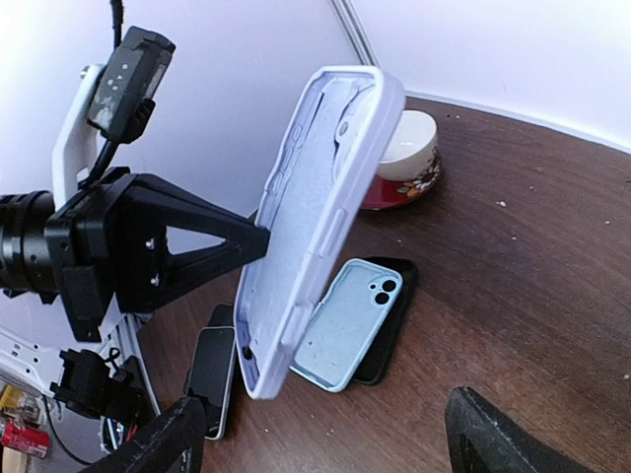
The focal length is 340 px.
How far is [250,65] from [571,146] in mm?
534

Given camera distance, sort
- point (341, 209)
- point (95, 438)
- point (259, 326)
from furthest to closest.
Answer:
point (95, 438), point (259, 326), point (341, 209)

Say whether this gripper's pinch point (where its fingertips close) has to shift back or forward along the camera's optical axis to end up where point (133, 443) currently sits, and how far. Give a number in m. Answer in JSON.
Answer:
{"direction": "back", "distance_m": 0.033}

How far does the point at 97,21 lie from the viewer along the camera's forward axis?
34.9cm

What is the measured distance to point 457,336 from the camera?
1.006ft

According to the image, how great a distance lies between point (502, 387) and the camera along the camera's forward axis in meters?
0.254

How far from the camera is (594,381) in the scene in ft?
0.689

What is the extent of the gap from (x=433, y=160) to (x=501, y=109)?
196 millimetres

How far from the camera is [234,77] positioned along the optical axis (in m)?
0.521

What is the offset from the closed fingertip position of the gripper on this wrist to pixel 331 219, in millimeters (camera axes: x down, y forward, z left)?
(-59, 14, -2)

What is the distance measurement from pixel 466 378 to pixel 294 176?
0.823 ft

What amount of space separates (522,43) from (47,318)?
35.91 inches

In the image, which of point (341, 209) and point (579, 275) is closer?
point (341, 209)

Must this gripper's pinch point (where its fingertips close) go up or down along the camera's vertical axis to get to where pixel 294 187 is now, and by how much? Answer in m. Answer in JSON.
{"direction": "up", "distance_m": 0.077}

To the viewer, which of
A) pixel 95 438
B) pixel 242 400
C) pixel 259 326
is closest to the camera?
pixel 259 326

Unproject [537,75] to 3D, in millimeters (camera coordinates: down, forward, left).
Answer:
(-236, 385, -323)

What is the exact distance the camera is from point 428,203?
16.96 inches

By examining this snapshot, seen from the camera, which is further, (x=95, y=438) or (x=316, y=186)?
(x=95, y=438)

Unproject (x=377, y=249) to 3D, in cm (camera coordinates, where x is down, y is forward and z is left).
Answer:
(2.0, 42.3, -7.2)

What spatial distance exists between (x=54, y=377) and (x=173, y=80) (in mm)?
467

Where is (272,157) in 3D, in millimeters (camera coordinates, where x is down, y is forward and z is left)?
(-147, 622, 91)

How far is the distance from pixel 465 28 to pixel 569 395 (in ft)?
1.685

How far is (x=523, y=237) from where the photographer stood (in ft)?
1.097

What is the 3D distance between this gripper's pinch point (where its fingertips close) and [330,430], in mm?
256

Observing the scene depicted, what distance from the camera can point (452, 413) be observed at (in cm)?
8.7

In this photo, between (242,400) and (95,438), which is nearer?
(242,400)

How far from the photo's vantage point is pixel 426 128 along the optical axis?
0.420 meters
